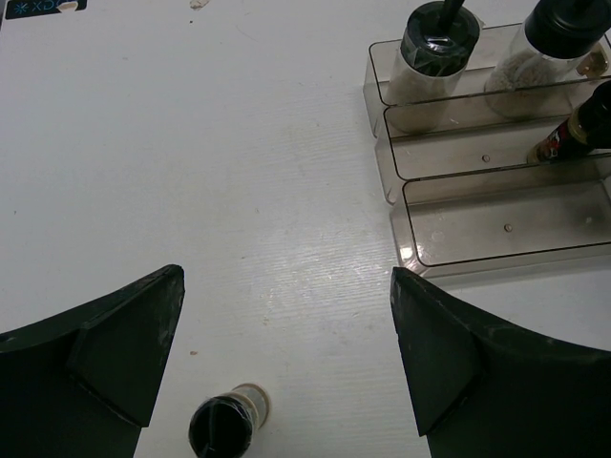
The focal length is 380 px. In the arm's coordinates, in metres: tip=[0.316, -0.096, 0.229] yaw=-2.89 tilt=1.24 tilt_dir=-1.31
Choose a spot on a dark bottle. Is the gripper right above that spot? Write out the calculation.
Dark bottle: pixel (584, 133)
Going straight down, the gripper lands at: (298, 331)
Offset right in the picture ~ 0.245 m
Offset up in the picture ~ 0.155 m
Picture right, in the arm's axes = (cos(yaw), sin(yaw)) = (cos(-2.89), sin(-2.89)) = (-0.969, -0.249)
Picture up, in the arm's axes = (-sin(yaw), cos(yaw)) = (0.249, -0.969)
Move = offset right * picture right + offset up * picture up = 0.245 * (-0.969, -0.249) + 0.155 * (0.249, -0.969) = (-0.199, -0.211) m
Target = tip + move = (0.316, -0.096) + (-0.199, -0.211) = (0.117, -0.307) m
Length of the move = sqrt((-0.199)**2 + (-0.211)**2) = 0.290 m
Lined up (within 0.02 m)? 0.290 >= 0.02, so no
